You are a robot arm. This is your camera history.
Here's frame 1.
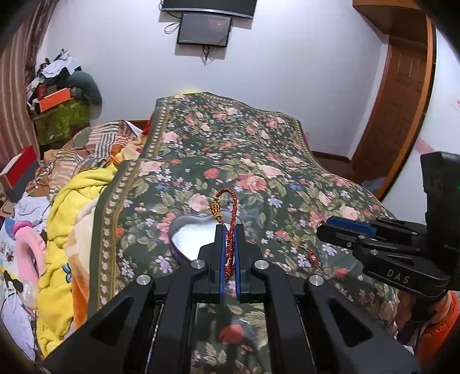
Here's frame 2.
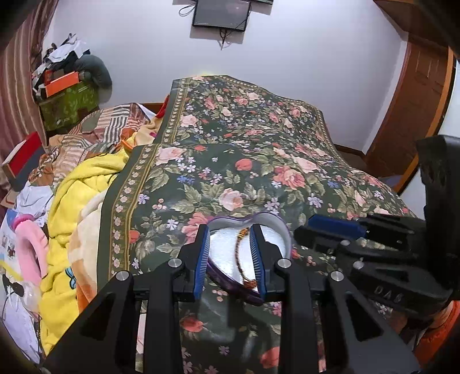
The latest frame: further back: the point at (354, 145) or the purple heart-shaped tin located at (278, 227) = The point at (354, 145).
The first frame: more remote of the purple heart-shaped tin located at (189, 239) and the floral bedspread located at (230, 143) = The floral bedspread.
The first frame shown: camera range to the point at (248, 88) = 139.8 centimeters.
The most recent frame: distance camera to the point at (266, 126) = 57.4 centimeters.
